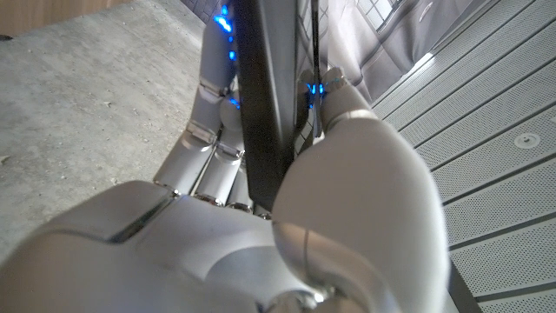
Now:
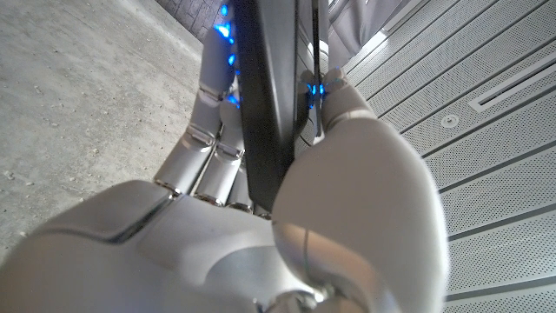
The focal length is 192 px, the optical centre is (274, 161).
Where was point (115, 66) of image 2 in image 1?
[188, 93]
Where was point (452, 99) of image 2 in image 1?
[527, 115]
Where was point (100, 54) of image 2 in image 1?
[178, 83]
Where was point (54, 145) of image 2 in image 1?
[146, 159]
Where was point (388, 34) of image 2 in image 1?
[435, 52]
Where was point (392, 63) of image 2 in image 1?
[442, 80]
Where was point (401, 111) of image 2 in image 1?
[459, 131]
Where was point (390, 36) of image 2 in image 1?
[437, 53]
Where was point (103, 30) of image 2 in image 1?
[180, 65]
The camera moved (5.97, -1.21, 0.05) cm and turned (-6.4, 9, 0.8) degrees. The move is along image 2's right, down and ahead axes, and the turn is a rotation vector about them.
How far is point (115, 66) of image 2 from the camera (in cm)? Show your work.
Match in image 1: (188, 93)
Lens distortion: small, but non-square pixels can throw off triangulation
Depth: about 41.7 cm
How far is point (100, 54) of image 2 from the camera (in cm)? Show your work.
Match in image 1: (178, 83)
Lens distortion: small, but non-square pixels can throw off triangulation
Depth: about 40.6 cm
